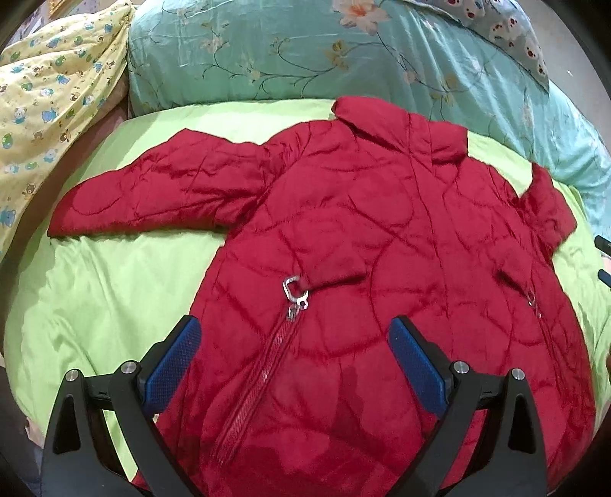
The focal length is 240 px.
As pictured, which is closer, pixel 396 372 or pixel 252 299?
pixel 396 372

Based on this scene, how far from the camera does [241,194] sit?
25.7 centimetres

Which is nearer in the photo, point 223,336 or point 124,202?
point 223,336

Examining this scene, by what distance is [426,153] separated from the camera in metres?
0.317

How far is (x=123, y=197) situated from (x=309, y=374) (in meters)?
0.329

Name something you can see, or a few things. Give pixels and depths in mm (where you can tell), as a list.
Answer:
- lime green bed sheet (95, 306): 199 mm
- teal floral duvet (306, 50): 345 mm
- patterned pillow (512, 27)
- red quilted jacket (363, 236): 221 mm
- yellow printed blanket (45, 95)

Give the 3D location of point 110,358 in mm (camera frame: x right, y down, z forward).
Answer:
(-193, 113, 171)

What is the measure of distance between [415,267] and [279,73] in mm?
451

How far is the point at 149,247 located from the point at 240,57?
42.1cm

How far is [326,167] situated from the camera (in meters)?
0.285

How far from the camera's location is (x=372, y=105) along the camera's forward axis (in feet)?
1.087

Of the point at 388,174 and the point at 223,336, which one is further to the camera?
the point at 388,174

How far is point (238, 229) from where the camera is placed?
0.256 metres

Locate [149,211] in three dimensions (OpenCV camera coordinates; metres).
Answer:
(-0.181, -0.048, 0.252)

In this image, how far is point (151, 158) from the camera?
290mm

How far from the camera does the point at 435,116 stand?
0.409 m

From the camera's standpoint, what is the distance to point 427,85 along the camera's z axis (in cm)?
35.8

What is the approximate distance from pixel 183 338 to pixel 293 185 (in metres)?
0.213
